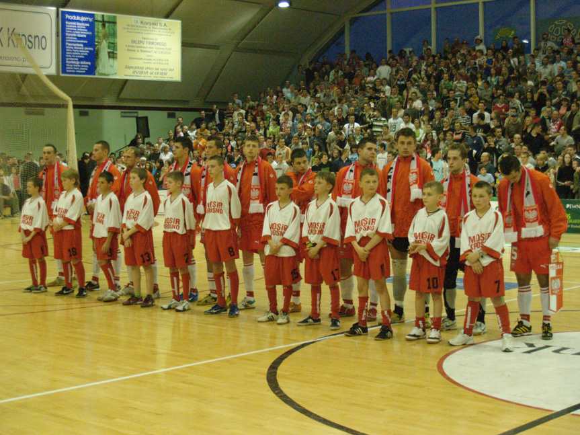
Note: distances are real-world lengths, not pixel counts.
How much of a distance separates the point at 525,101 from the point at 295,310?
12381 millimetres

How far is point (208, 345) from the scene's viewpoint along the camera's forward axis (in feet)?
20.7

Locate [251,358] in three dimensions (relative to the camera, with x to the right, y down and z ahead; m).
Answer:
(-0.34, 1.25, 5.78)

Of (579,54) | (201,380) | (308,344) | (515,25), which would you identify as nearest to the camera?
(201,380)

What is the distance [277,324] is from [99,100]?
21.3 metres

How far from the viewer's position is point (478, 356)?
572 centimetres

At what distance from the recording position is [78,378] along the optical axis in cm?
522

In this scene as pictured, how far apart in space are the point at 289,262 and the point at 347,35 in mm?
21644

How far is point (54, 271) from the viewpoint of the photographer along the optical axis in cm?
1124

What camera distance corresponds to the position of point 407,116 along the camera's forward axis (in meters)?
17.5

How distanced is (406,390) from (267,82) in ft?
83.0

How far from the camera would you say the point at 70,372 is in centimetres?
540

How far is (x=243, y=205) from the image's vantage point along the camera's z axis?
811 cm

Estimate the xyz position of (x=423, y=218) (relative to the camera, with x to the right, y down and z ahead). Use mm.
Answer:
(1300, 13, 6375)

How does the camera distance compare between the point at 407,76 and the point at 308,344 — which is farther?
the point at 407,76

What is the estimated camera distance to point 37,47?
16125 mm

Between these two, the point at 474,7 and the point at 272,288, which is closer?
the point at 272,288

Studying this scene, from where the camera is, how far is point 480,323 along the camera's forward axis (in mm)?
6641

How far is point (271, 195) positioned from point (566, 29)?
16322mm

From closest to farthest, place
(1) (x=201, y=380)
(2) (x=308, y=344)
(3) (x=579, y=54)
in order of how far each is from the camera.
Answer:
(1) (x=201, y=380) < (2) (x=308, y=344) < (3) (x=579, y=54)

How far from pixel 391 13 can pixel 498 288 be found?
21609mm

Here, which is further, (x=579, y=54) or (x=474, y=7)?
(x=474, y=7)

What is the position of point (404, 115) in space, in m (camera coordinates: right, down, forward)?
(3.11, -2.76, 17.66)
